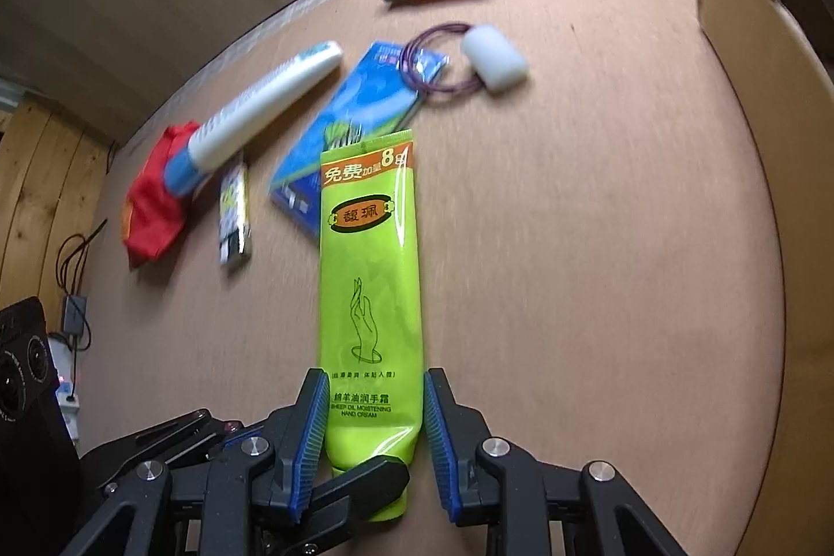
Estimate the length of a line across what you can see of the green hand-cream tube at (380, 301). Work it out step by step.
True size ≈ 4.0 cm
Endpoints: (318, 305), (420, 300)
Size in pixels = √((420 − 318)² + (305 − 300)²) = 102 px
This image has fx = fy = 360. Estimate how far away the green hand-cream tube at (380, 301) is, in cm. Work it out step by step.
Depth = focal length × true size / size in pixels = 360 × 4.0 / 102 = 14.1 cm
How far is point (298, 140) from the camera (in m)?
0.197
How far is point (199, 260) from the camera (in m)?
0.235
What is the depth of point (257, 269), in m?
0.194
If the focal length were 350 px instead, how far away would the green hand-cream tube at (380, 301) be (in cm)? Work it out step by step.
Depth = focal length × true size / size in pixels = 350 × 4.0 / 102 = 13.7 cm
